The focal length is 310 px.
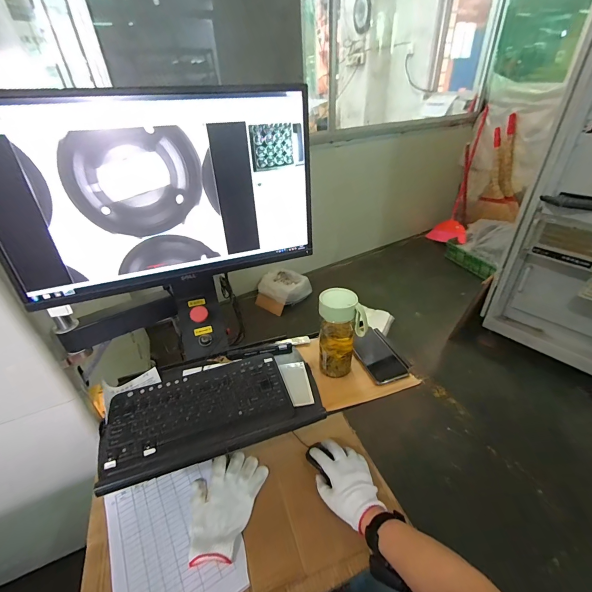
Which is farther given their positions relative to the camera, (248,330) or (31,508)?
(248,330)

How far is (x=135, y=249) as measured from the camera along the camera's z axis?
57.1 cm

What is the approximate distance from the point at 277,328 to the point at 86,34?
1.765 metres

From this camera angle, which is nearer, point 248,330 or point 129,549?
point 129,549

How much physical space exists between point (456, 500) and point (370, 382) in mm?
1049

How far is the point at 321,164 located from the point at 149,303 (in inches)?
86.69

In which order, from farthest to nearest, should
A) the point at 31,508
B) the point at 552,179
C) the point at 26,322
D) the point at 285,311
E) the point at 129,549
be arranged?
1. the point at 285,311
2. the point at 552,179
3. the point at 31,508
4. the point at 26,322
5. the point at 129,549

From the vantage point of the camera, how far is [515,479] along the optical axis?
3.948ft

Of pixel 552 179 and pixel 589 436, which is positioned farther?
pixel 589 436

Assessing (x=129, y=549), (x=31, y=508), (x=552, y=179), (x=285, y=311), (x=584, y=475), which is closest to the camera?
(x=129, y=549)

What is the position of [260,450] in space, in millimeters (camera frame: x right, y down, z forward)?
(-80, 347, 690)

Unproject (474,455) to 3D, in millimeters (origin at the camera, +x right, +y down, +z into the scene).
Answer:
(754, 673, 1296)

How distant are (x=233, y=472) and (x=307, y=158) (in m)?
0.665

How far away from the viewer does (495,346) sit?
64.97 inches

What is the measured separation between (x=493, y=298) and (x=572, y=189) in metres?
0.583

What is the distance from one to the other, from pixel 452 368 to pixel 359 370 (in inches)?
52.78

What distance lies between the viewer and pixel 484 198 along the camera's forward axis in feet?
8.009

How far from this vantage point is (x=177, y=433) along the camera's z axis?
519 mm

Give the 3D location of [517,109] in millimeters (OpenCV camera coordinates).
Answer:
(1521, -1281, 2109)

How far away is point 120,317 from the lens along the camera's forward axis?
0.848m

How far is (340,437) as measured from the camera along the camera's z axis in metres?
0.706

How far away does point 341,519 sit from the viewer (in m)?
0.557

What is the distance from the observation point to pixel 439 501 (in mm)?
1279
